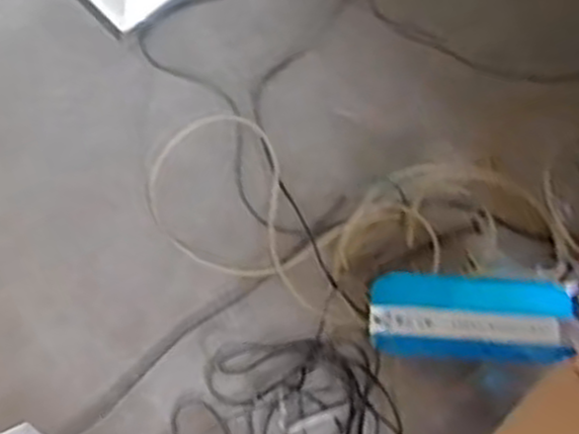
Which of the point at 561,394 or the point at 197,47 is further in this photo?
the point at 197,47

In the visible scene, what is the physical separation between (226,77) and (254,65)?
0.226 ft

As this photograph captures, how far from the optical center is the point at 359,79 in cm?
178.3

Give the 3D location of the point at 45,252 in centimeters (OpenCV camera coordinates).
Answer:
(-47.9, 7.0, 153.6)

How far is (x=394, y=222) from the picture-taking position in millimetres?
1679

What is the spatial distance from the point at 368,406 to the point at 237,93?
708 mm

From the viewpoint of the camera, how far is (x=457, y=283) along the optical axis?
1.542 metres

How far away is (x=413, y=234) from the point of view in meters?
1.676

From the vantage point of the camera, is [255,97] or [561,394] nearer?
[561,394]

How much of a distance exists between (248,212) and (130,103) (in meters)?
0.340

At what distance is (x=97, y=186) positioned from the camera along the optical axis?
160.0cm

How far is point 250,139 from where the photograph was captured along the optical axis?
171.0cm

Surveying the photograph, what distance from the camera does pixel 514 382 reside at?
1604 millimetres

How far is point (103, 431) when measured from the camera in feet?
4.772

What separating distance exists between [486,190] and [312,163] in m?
0.350

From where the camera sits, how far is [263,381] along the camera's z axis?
1533mm

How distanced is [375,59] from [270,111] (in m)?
0.246

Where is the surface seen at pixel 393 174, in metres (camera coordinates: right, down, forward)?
(0.206, -0.088, 1.727)

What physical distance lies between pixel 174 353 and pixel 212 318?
0.102 m

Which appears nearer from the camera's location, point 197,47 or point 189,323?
point 189,323

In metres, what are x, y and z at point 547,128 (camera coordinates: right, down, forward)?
(0.510, -0.180, 1.763)
